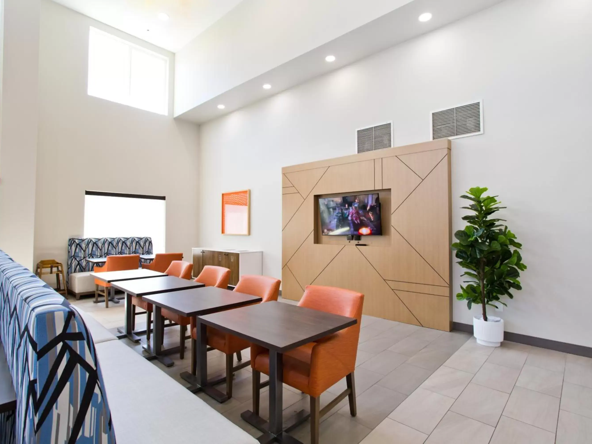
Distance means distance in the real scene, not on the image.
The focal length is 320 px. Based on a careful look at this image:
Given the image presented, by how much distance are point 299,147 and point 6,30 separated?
16.6ft

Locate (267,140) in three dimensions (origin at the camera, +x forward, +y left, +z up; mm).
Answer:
(7186, 655, 1814)

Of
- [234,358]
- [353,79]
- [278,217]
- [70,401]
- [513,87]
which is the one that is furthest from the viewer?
[278,217]

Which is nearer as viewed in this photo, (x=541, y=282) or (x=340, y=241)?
(x=541, y=282)

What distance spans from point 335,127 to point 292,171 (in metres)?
1.17

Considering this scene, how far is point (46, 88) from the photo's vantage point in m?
6.44

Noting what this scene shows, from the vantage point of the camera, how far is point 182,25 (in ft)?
24.0

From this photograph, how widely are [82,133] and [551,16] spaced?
8.28 meters

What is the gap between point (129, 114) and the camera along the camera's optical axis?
25.2 ft

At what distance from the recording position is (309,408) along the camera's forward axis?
97.5 inches

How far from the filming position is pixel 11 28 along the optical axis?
4.90 meters

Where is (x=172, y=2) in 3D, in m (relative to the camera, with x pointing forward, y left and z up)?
(6.53, 2.53, 4.48)

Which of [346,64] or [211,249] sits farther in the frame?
[211,249]

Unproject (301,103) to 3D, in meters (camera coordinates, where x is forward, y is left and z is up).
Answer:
(6.57, -0.10, 2.40)

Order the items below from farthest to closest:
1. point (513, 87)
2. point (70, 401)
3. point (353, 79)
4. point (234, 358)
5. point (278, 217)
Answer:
point (278, 217) → point (353, 79) → point (513, 87) → point (234, 358) → point (70, 401)

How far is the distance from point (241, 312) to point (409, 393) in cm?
162

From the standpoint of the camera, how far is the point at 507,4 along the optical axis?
4.23m

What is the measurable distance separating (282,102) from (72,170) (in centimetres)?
473

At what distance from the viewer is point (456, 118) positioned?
4600 mm

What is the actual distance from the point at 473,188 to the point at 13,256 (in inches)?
268

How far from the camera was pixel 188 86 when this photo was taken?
8.03m

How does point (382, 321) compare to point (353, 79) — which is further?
point (353, 79)

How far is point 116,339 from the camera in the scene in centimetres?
250
